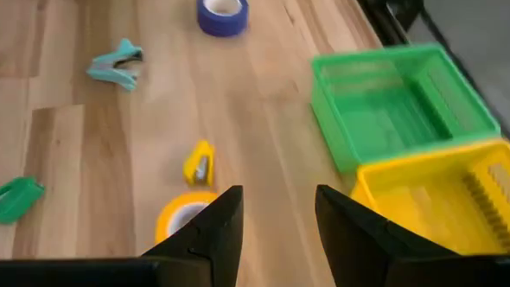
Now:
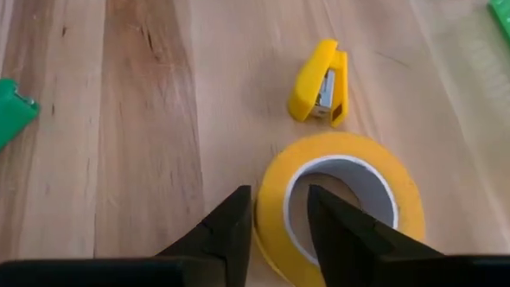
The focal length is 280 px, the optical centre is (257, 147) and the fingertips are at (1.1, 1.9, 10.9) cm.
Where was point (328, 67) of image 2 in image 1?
[201, 156]
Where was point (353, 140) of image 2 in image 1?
[205, 195]
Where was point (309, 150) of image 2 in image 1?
[183, 203]
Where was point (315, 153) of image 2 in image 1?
[186, 204]
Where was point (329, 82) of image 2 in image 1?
[203, 163]
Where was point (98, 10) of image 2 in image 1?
[78, 128]
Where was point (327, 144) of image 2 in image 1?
[192, 199]
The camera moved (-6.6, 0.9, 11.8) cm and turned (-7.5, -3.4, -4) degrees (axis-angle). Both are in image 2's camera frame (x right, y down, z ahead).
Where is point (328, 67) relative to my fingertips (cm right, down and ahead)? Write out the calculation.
In image 1: (201, 156)
Lens distortion: small
With the camera's turn undone = (201, 156) rotated by (7.5, 3.4, 4) degrees = (219, 116)
Parallax in x = 219 - 328 = -109 px
Pixels from centre = 219 - 257 = -38 px
Depth = (focal length · move right - pixels from centre · move ahead) / parallax = (280 · (-6.6) - (-38) · 11.8) / (-109) = (-1848 - (-448.4)) / (-109) = -1399.6 / (-109) = 12.8 cm
Right of the camera = (x - centre x) · depth / focal length = (328 - 257) · 12.8 / 280 = 3.2 cm
Down from the camera = (y - centre y) · depth / focal length = (67 - 147) · 12.8 / 280 = -3.7 cm
Offset = (right, down, depth) - fingertips = (3.2, -3.7, 12.8) - (1.1, 1.9, 10.9) = (2.1, -5.6, 1.9) cm
Would closing now pinch that exact spot? no
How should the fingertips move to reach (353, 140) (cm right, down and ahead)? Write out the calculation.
In image 1: (205, 195)
Lens distortion: small
With the camera's turn undone = (205, 195) rotated by (7.5, 3.4, 4) degrees = (221, 155)
Parallax in x = 221 - 353 = -132 px
Pixels from centre = 221 - 257 = -36 px
Depth = (focal length · move right - pixels from centre · move ahead) / parallax = (280 · (-6.6) - (-36) · 11.8) / (-132) = (-1848 - (-424.8)) / (-132) = -1423.2 / (-132) = 10.8 cm
Right of the camera = (x - centre x) · depth / focal length = (353 - 257) · 10.8 / 280 = 3.7 cm
Down from the camera = (y - centre y) · depth / focal length = (140 - 147) · 10.8 / 280 = -0.3 cm
Offset = (right, down, depth) - fingertips = (3.7, -0.3, 10.8) - (1.1, 1.9, 10.9) = (2.6, -2.2, -0.1) cm
Would closing now pinch that exact spot? no
